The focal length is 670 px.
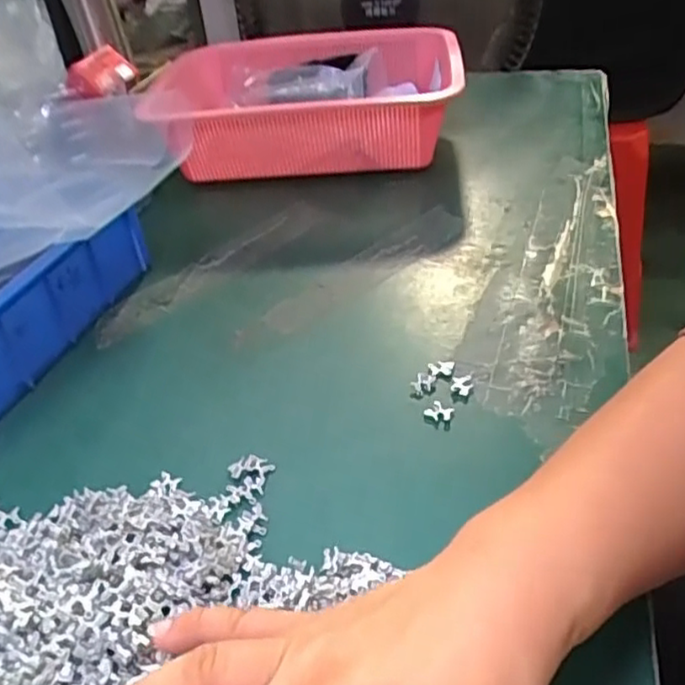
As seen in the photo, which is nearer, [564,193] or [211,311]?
[211,311]

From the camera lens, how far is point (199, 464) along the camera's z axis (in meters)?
0.372

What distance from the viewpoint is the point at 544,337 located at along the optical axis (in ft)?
1.415

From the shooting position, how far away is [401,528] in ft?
1.066

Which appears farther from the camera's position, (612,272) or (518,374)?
(612,272)

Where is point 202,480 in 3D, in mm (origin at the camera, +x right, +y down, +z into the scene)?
(-76, 75, 364)

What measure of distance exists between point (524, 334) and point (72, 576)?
298 millimetres

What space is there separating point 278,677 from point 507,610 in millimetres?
76

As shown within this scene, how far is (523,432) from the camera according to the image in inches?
14.64

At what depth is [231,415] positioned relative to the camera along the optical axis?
40.6 centimetres

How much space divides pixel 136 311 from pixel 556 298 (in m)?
0.302

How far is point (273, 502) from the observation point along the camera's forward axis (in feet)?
1.144

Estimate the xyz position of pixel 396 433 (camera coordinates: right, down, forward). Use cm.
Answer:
(3.1, 5.2, 38.3)

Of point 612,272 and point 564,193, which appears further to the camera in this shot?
point 564,193

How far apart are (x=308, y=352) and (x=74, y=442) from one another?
6.05 inches

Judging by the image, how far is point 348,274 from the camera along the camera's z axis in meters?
0.508

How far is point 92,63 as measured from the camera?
641 mm

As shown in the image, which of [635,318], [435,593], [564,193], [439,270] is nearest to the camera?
[435,593]

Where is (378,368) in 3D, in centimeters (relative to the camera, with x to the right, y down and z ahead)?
(2.3, 1.6, 42.4)

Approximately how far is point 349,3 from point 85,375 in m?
0.537

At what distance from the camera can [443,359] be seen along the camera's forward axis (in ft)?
1.381

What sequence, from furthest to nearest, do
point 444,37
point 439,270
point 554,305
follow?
point 444,37 > point 439,270 > point 554,305

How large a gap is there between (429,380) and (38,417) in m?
0.245
